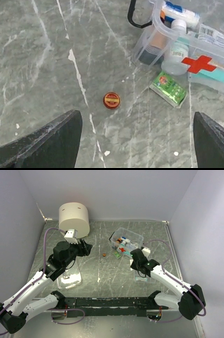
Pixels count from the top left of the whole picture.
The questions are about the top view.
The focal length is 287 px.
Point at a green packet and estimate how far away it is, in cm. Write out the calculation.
Pixel: (168, 88)
Endpoints: (154, 78), (183, 100)
Span in the image = sqrt((183 - 154)^2 + (100 - 78)^2) = 36 px
Actual span ≈ 6.1 cm
Distance = focal length * actual span / span in the image = 287 * 6.1 / 36 = 48.6 cm
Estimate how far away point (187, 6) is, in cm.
56.7
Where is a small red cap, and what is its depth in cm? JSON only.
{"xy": [111, 99], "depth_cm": 44.7}
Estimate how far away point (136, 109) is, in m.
0.462
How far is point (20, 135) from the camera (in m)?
0.384
